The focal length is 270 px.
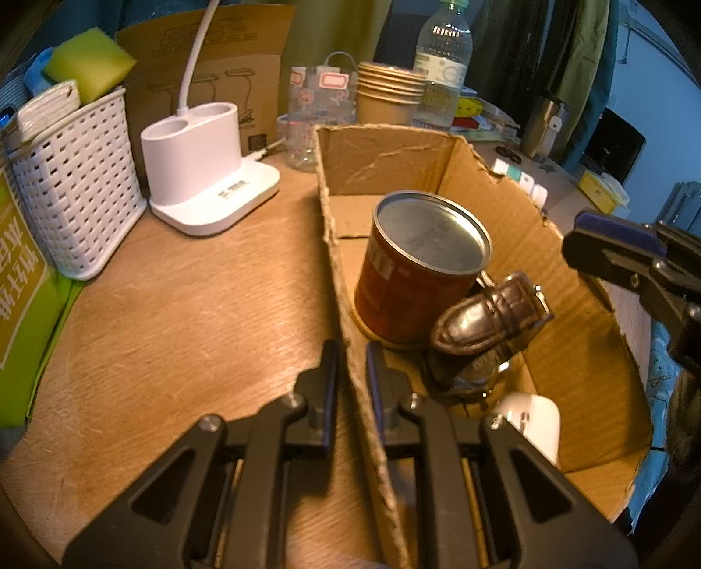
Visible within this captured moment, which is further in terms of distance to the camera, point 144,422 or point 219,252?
point 219,252

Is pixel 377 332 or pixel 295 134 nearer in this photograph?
pixel 377 332

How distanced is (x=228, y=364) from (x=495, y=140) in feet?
1.96

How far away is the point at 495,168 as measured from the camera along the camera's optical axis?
0.26 meters

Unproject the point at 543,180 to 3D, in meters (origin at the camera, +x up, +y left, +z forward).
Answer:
(0.189, -0.359, 0.369)

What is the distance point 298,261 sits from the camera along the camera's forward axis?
171mm

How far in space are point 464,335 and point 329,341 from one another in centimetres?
5.5

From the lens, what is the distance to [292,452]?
6.6 centimetres

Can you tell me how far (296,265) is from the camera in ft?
0.56

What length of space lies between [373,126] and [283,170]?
0.10 meters

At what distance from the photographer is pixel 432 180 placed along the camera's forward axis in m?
0.22

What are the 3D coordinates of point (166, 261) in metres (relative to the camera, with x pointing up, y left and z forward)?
(0.016, 0.124, 0.156)

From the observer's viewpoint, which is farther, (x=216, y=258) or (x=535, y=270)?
(x=216, y=258)

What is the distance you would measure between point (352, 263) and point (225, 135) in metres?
0.15

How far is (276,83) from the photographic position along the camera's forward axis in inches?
8.20

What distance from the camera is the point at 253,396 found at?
0.12 metres

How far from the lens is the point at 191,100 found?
0.17 meters

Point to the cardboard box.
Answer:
(346, 280)
